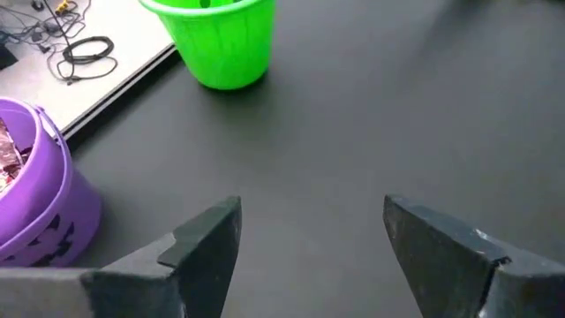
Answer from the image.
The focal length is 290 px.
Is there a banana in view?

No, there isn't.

Distance of the purple bucket at [35, 194] from the lens? Answer in mm. A rough figure will do.

It's 211 mm away.

Which of these two is further from the camera: the spot at [380, 293], the spot at [546, 19]?

the spot at [546, 19]

dist the spot at [546, 19] to the purple bucket at [35, 194]? Answer in mm. A rough figure will do.

Around 733 mm, point to point.

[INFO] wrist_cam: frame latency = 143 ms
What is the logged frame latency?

The logged frame latency is 143 ms.

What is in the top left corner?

Tangled cables

Can you tell how far the spot at [439, 71] is from the camera? Answer in mm. A rough figure will do.

Around 417 mm.

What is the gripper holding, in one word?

Nothing

